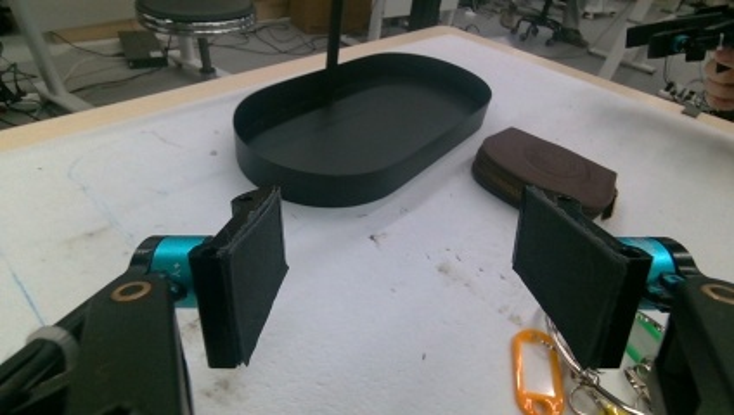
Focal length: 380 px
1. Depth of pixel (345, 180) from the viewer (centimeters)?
25.9
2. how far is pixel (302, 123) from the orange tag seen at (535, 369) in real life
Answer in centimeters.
27.6
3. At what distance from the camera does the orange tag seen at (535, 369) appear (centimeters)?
19.7
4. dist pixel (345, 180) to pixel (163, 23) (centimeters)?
95.5
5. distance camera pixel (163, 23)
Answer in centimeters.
94.0
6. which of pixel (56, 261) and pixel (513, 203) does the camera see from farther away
pixel (513, 203)
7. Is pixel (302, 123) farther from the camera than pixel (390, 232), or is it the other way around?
pixel (302, 123)
